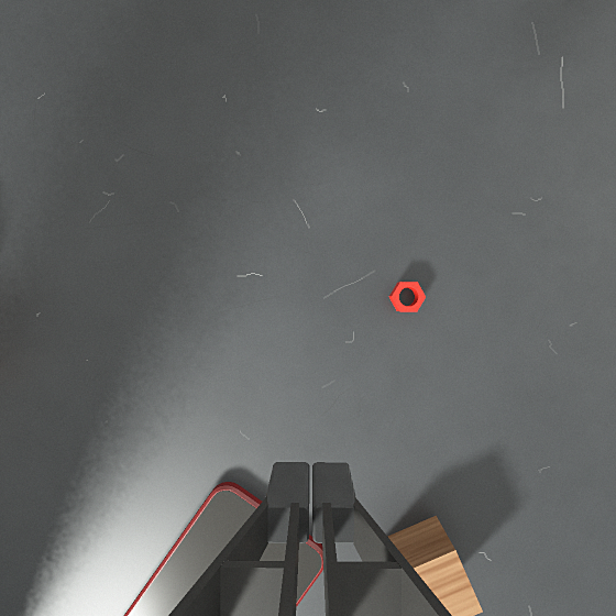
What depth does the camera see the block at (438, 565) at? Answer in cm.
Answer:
20.7 cm
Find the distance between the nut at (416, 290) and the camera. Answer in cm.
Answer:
22.9 cm
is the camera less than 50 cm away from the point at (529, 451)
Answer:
yes
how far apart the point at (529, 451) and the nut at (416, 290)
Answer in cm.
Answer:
11.2 cm
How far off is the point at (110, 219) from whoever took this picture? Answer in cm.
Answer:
23.9 cm
